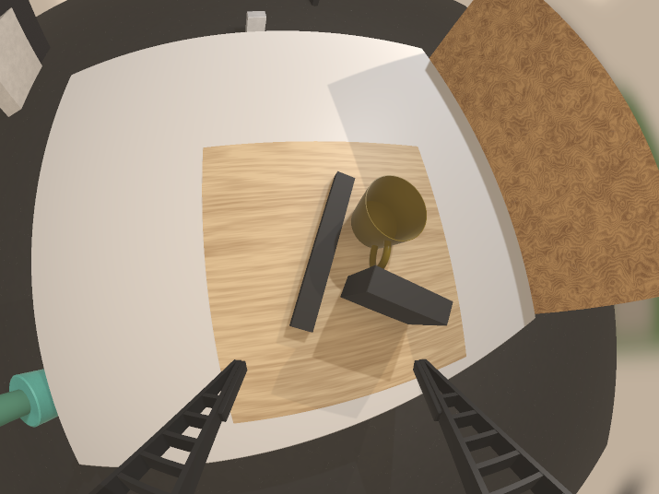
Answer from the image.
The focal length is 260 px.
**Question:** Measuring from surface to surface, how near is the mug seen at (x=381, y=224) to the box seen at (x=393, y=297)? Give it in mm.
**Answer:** 8

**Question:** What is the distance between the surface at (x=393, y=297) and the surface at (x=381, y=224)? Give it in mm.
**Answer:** 149

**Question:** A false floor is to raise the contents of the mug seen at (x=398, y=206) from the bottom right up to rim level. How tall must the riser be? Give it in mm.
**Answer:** 70

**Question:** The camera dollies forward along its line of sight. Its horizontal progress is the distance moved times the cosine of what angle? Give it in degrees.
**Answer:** 69

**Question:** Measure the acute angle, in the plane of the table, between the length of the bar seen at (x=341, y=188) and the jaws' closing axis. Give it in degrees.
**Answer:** 74

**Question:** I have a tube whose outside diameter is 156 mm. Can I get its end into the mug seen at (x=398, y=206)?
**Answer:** No

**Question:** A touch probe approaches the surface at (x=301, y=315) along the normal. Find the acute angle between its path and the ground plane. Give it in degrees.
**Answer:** 90

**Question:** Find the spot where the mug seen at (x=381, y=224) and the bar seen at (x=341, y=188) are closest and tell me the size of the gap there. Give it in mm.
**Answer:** 11

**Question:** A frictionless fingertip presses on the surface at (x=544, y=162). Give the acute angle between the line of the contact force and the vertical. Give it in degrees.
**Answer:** 90

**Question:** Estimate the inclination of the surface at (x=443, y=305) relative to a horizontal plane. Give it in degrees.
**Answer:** 0

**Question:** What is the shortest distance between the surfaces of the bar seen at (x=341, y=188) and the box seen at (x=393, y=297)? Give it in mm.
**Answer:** 27

